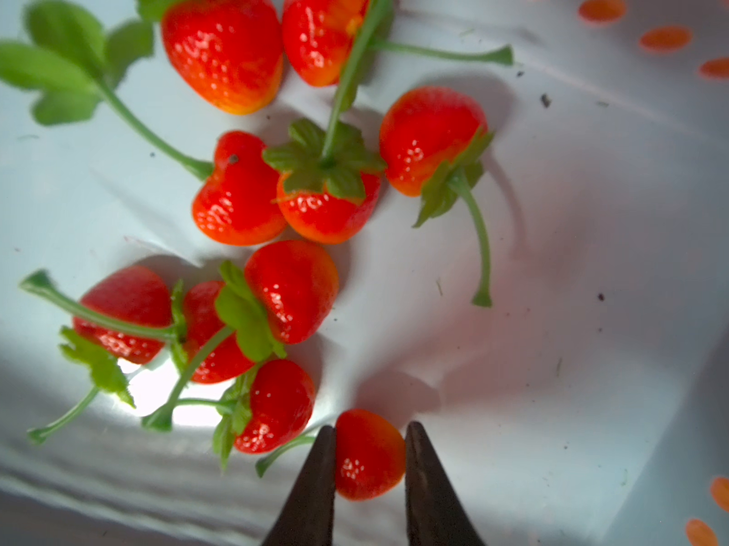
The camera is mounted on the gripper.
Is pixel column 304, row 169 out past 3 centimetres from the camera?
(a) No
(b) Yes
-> b
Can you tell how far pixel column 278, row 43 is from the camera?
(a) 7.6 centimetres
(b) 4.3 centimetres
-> a
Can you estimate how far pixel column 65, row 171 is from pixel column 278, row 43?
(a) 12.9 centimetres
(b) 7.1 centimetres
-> b
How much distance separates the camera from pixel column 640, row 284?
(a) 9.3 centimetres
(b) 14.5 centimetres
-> a
